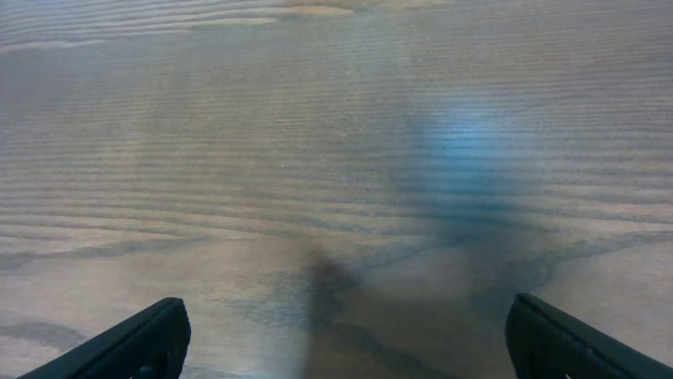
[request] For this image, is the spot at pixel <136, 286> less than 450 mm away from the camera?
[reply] Yes.
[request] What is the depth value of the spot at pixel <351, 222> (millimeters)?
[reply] 191 mm.
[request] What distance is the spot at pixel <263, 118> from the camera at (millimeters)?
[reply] 235 mm.
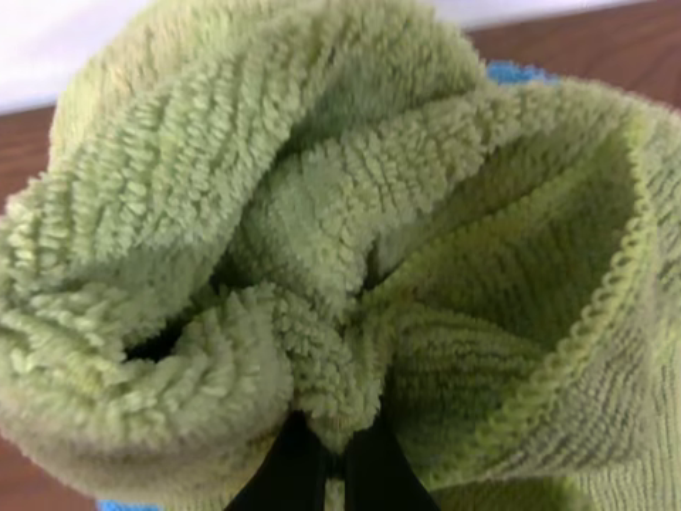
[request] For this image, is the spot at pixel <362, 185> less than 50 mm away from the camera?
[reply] No.
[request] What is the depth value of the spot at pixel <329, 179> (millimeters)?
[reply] 83 mm.
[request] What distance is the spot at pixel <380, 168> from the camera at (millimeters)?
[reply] 84 mm.
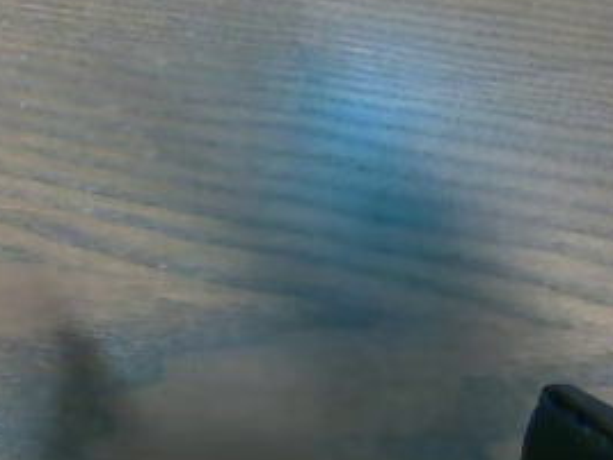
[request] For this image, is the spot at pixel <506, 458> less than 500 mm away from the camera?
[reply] Yes.
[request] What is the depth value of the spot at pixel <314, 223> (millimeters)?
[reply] 199 mm.
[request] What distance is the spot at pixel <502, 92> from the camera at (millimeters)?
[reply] 225 mm.
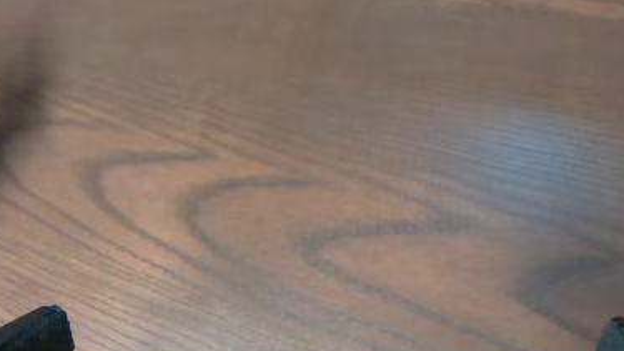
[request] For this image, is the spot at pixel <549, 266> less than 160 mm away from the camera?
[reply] No.
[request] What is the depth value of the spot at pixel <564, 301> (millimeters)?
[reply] 307 mm.
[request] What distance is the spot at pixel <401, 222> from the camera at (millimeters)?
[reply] 351 mm.
